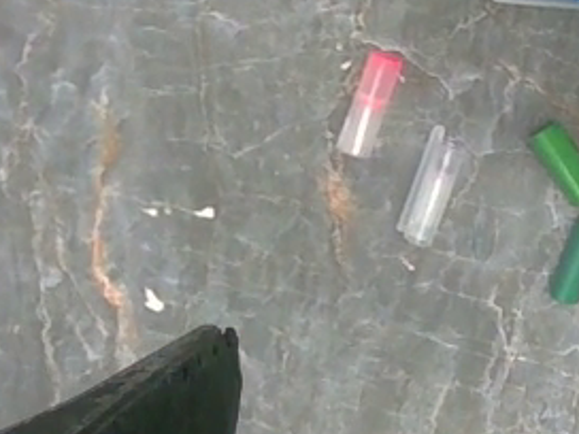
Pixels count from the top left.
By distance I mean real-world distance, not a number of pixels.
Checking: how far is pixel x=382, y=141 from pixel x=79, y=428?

25.6 cm

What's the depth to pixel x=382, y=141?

35.1 cm

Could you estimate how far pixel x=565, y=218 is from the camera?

32.7 cm

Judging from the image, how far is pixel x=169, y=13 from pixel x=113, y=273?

11.1 cm

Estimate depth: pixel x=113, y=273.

41.2 cm

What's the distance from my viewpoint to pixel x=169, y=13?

37.5 cm

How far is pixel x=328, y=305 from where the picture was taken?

37.4 cm

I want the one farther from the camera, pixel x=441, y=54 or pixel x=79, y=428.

pixel x=441, y=54

